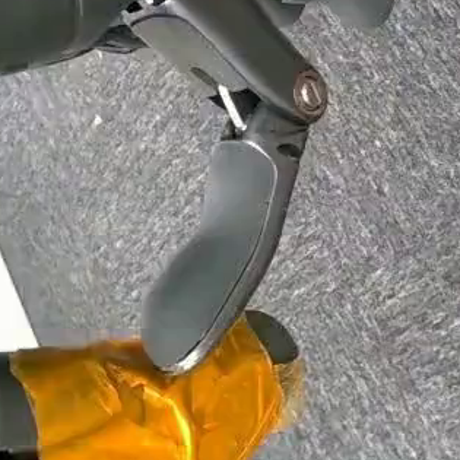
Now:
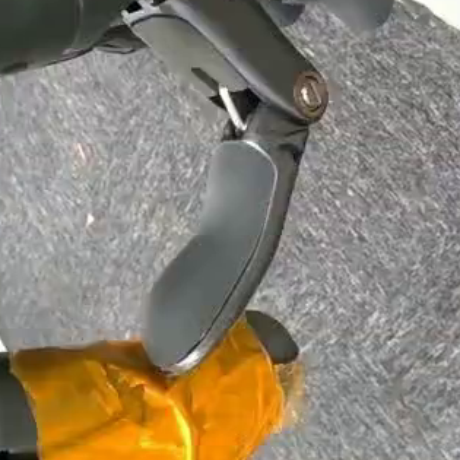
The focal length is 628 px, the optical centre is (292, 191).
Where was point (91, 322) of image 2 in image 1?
[83, 223]
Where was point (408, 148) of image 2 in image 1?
[449, 108]
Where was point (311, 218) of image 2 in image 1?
[331, 162]
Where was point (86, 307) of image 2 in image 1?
[80, 208]
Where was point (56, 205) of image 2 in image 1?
[63, 98]
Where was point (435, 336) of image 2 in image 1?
[438, 304]
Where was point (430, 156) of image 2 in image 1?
out of view
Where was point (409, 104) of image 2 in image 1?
out of view
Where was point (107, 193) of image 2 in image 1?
[119, 96]
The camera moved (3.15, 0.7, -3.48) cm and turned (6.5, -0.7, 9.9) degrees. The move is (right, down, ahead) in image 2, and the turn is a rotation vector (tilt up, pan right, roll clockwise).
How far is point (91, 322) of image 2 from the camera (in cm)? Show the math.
Match in image 1: (83, 223)
Lens distortion: small
Without the rotation = (83, 223) rotated by (-6.5, 0.7, -9.9) degrees = (103, 330)
Parallax in x = 103 − 91 = 12 px
Pixels from centre = 103 − 292 = -189 px
Depth = (focal length × move right − pixels from centre × move ahead) ÷ parallax = (628 × 3.15 − (-189) × (-3.48)) ÷ 12 = (1978.2 − 657.72) ÷ 12 = 1320.48 ÷ 12 = 110.0 cm
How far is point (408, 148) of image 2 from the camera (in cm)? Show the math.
Match in image 1: (449, 108)
Lens distortion: small
Without the rotation = (449, 108) rotated by (-6.5, 0.7, -9.9) degrees = (445, 153)
Parallax in x = 445 − 408 = 37 px
Pixels from centre = 445 − 292 = 153 px
Depth = (focal length × move right − pixels from centre × move ahead) ÷ parallax = (628 × 3.15 − 153 × (-3.48)) ÷ 37 = (1978.2 − (-532.44)) ÷ 37 = 2510.64 ÷ 37 = 67.9 cm
